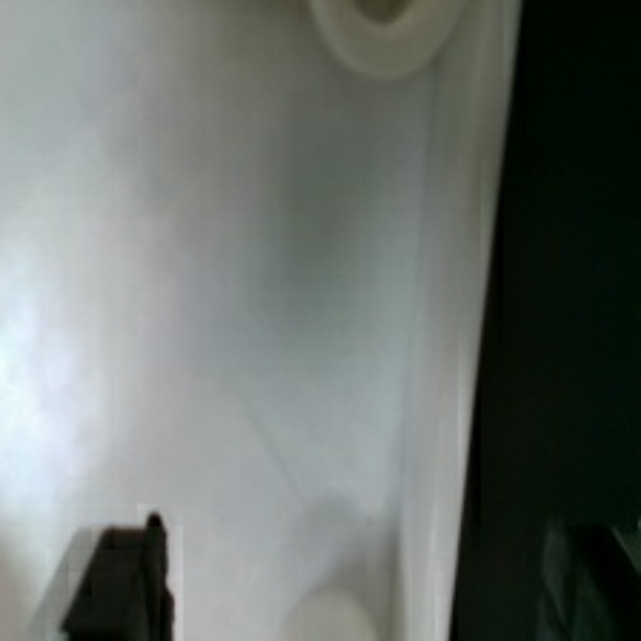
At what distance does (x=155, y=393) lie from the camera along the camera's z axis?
138 mm

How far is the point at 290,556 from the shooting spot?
0.501 ft

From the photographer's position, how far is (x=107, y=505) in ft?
0.47

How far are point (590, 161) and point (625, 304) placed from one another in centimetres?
3.1

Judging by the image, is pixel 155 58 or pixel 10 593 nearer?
pixel 155 58

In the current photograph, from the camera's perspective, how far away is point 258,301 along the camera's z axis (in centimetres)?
13.7

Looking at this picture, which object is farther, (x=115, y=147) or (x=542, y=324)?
(x=542, y=324)

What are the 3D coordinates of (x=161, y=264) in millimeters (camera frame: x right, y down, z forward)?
(-48, -8, 132)

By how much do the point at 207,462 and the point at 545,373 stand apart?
4.39 inches

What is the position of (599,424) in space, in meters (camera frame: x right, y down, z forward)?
(0.094, 0.021, 0.155)

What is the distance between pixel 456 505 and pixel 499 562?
2.2cm

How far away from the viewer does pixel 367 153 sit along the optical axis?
132 mm

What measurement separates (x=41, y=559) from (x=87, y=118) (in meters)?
0.08

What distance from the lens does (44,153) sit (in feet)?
0.41

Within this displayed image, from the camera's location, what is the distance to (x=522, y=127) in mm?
135

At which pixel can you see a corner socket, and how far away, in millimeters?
(387, 30), 125 millimeters

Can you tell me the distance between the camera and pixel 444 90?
0.13 metres
